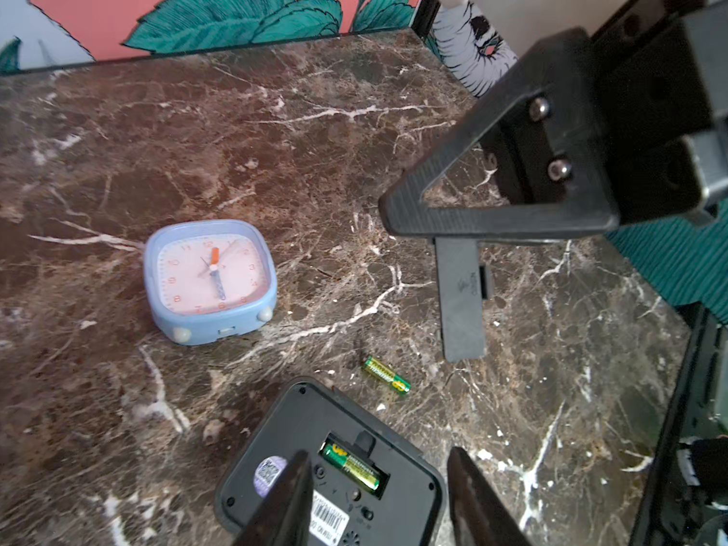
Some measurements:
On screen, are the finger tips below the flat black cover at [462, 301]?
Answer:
Yes
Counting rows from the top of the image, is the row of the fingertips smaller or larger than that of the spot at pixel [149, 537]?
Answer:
Smaller
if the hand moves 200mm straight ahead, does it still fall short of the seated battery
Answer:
No
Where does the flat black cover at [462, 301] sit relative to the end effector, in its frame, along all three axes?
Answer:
33mm right, then 24mm up, then 48mm forward
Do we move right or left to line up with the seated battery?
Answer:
Left
